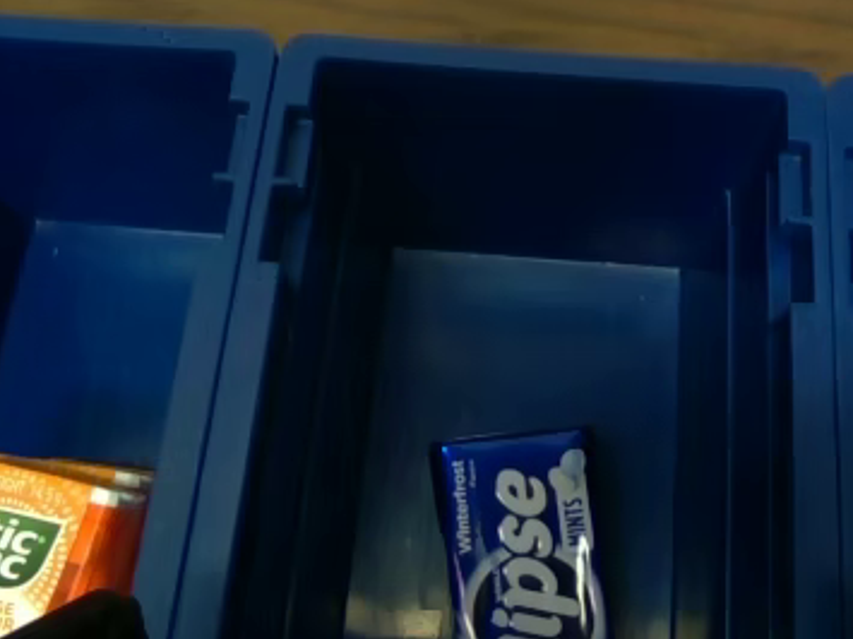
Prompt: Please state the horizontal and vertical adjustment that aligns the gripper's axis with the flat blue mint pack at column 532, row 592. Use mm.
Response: 3 mm to the right, then 50 mm down.

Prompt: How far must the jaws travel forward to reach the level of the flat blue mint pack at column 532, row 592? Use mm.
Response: About 51 mm.

